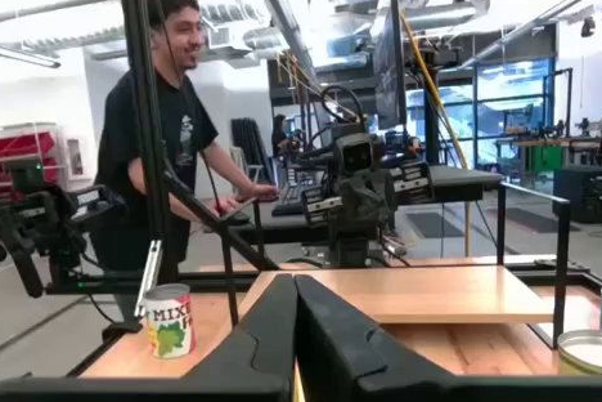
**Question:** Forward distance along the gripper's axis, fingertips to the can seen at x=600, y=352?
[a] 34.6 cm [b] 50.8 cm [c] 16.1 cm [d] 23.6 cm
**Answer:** d

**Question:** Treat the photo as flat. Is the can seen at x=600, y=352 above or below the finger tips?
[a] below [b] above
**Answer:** a

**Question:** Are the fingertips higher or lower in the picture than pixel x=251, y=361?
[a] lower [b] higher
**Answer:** b

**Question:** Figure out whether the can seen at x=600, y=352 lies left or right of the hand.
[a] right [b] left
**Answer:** a

